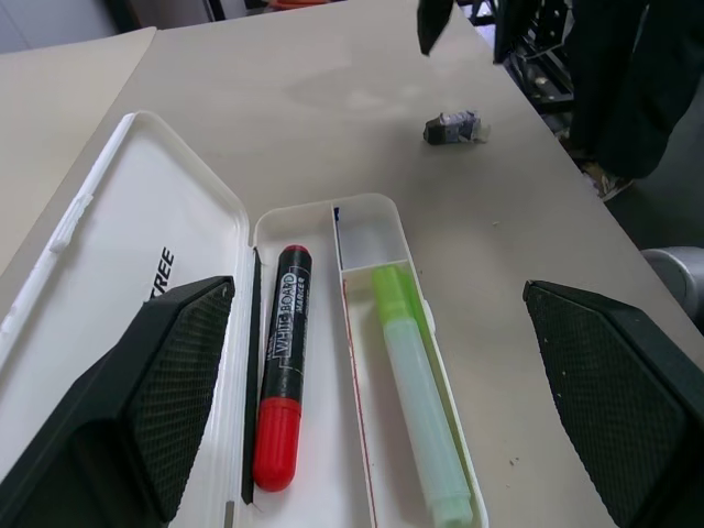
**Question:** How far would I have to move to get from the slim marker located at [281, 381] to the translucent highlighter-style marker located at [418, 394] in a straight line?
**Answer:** 5.9 cm.

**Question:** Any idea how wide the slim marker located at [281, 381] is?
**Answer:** 1.6 cm.

